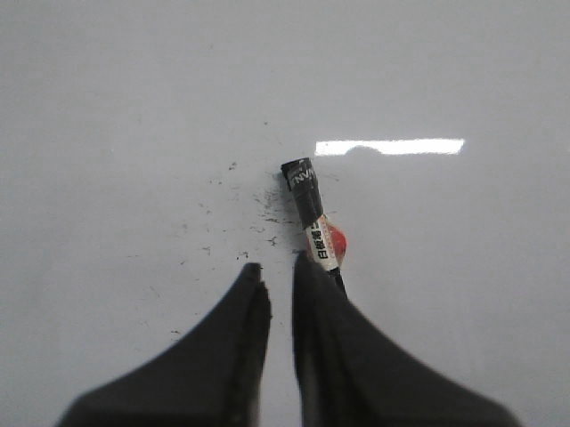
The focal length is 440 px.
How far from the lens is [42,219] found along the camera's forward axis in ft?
1.111

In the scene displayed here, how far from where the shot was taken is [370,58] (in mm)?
329

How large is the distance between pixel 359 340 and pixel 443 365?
302 millimetres

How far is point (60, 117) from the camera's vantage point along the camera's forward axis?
0.335 m

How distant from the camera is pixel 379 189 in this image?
1.097 ft

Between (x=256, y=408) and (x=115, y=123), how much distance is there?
27.9 cm

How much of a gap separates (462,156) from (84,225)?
0.294 meters

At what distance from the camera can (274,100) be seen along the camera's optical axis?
33.1 cm

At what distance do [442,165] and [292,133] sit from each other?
11.6 cm

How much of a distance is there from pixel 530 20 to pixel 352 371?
0.346m

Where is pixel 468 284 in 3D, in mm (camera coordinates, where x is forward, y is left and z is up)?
(338, -140, -70)

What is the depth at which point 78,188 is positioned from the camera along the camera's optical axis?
33.7cm

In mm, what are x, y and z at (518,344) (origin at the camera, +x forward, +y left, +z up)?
(340, -180, -117)

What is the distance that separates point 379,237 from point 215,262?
0.128 m

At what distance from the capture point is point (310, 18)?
32.7 centimetres

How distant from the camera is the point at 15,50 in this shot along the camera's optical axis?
33.3 centimetres

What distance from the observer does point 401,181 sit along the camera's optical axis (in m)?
0.334

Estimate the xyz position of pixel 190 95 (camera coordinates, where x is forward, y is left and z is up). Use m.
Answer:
(0.332, 0.073, 0.075)
